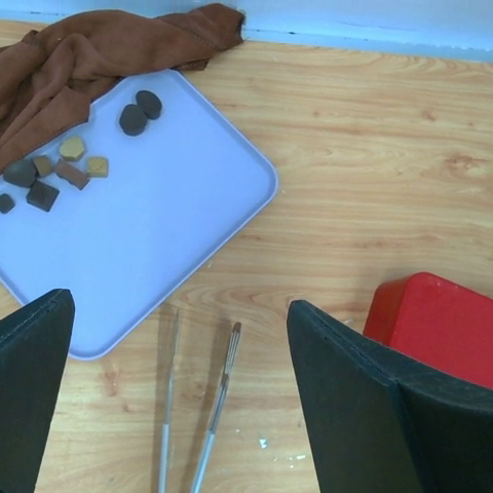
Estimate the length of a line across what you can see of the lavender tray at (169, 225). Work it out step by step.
True size: about 31.1 cm
Edge pixels: (17, 299), (218, 111)
Size in the image = sqrt((218 - 17)^2 + (299 - 111)^2) = 275 px
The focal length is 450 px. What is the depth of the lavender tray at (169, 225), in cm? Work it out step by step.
Depth = focal length * true size / size in the image = 450 * 31.1 / 275 = 50.9 cm
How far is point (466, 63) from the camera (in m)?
0.58
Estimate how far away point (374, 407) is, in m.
0.08
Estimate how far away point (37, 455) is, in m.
0.12
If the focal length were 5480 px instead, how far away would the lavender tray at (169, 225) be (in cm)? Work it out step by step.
Depth = focal length * true size / size in the image = 5480 * 31.1 / 275 = 619.7 cm
